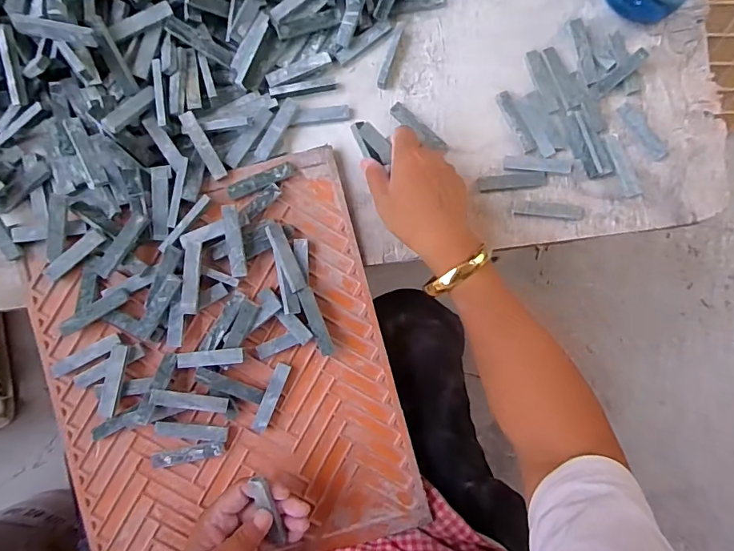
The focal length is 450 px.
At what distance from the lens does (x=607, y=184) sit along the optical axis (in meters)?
0.42

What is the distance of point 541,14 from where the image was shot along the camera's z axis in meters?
0.43

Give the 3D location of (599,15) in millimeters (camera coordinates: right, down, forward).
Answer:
(228, -255, 432)

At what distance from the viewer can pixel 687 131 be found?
16.53 inches

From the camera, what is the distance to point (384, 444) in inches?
16.27

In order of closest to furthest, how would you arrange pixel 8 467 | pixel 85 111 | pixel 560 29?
pixel 85 111 < pixel 560 29 < pixel 8 467

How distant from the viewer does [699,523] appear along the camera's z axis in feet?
2.56

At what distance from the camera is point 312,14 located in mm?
424

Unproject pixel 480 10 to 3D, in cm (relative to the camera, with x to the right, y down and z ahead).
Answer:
(11.3, -26.2, 44.0)

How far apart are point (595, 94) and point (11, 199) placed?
0.53 meters

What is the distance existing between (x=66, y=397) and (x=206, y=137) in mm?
257

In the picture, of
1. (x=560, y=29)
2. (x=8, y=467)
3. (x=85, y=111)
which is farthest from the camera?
(x=8, y=467)

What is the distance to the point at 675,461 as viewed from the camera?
0.83m

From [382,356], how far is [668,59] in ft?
1.31

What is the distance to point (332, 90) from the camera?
1.423 feet

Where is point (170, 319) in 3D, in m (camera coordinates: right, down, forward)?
(-0.170, 0.038, 0.395)

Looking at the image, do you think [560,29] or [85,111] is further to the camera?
[560,29]

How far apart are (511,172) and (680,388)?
2.289ft

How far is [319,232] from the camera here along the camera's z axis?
1.390ft

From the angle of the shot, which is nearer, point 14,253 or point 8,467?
point 14,253

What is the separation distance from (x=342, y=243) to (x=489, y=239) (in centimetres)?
13.9

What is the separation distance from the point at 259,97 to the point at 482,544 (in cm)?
45.5
